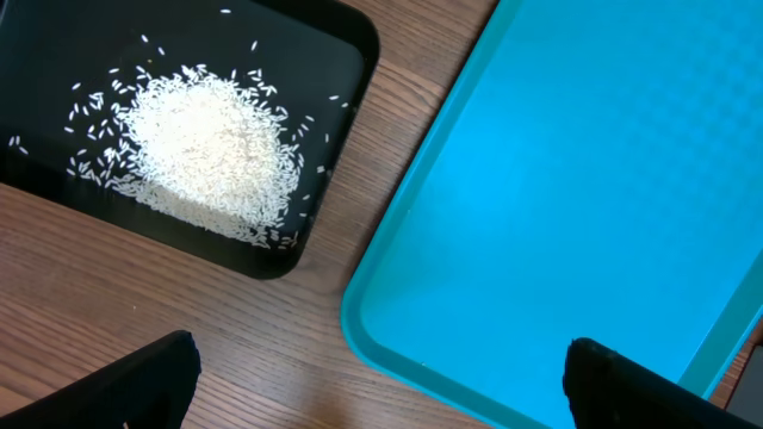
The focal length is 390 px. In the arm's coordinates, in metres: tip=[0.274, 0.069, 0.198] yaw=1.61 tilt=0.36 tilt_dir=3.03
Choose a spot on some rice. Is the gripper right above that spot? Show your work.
Rice: at (204, 150)
Where the gripper would land: (367, 232)
Gap right in the picture ≈ -0.121 m
Gap up in the picture ≈ 0.062 m
Picture right, in the arm's axes = (cos(yaw), sin(yaw)) = (cos(1.61), sin(1.61)) = (-0.039, 0.999)
Picture up, in the arm's axes = (-sin(yaw), cos(yaw)) = (-0.999, -0.039)
Move = gap right · picture right + gap up · picture up = -0.121 · (-0.039, 0.999) + 0.062 · (-0.999, -0.039) = (-0.057, -0.123) m
New position = tip + move = (0.274, 0.069) + (-0.057, -0.123) = (0.217, -0.054) m
Length of the move = √((-0.057)² + (-0.123)²) = 0.136 m
Lined up (within 0.02 m)? 0.136 ≥ 0.02, so no
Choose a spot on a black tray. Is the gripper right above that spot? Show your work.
Black tray: at (322, 48)
Where the gripper would land: (367, 232)
Gap right in the picture ≈ -0.033 m
Gap up in the picture ≈ 0.136 m
Picture right, in the arm's axes = (cos(yaw), sin(yaw)) = (cos(1.61), sin(1.61)) = (-0.039, 0.999)
Picture up, in the arm's axes = (-sin(yaw), cos(yaw)) = (-0.999, -0.039)
Move = gap right · picture right + gap up · picture up = -0.033 · (-0.039, 0.999) + 0.136 · (-0.999, -0.039) = (-0.135, -0.038) m
New position = tip + move = (0.274, 0.069) + (-0.135, -0.038) = (0.139, 0.031) m
Length of the move = √((-0.135)² + (-0.038)²) = 0.140 m
Lined up (within 0.02 m)? 0.140 ≥ 0.02, so no
